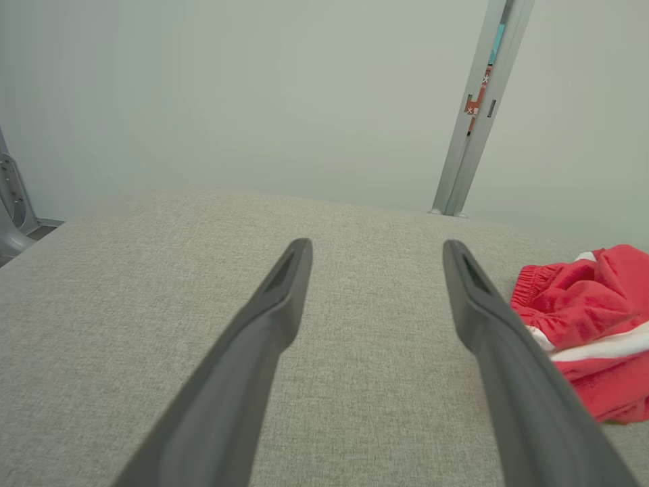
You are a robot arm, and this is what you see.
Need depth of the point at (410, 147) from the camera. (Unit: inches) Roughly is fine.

I'd say 27 in.

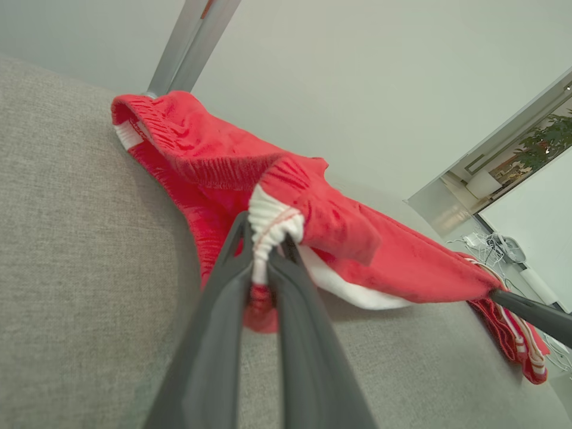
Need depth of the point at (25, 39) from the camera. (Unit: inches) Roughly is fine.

I'd say 15 in.

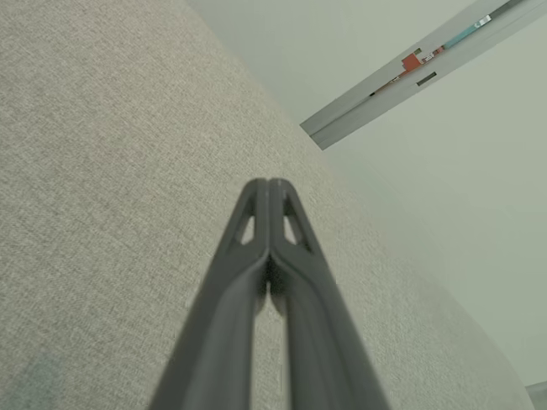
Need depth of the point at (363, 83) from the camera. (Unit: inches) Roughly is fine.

I'd say 29 in.

